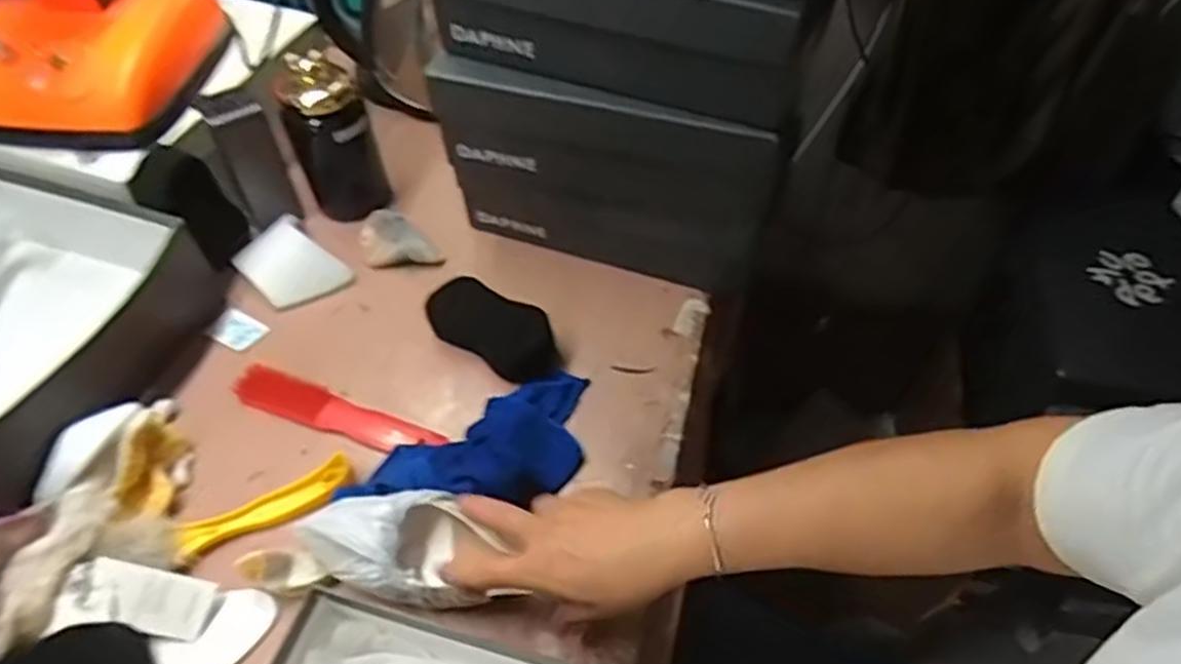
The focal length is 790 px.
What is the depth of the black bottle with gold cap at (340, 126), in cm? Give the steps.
Edge pixels: (293, 53), (364, 219)
Real size: about 17.4 cm
Apparent size = sqrt((364 - 293)^2 + (219 - 53)^2) = 181 px
Distance = focal length * real size / apparent size = 790 * 17.4 / 181 = 75.9 cm
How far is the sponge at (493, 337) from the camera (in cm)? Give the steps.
Edge pixels: (435, 289), (559, 369)
Real size: about 13.2 cm
Apparent size = sqrt((559 - 435)^2 + (369 - 289)^2) = 148 px
Distance = focal length * real size / apparent size = 790 * 13.2 / 148 = 70.5 cm
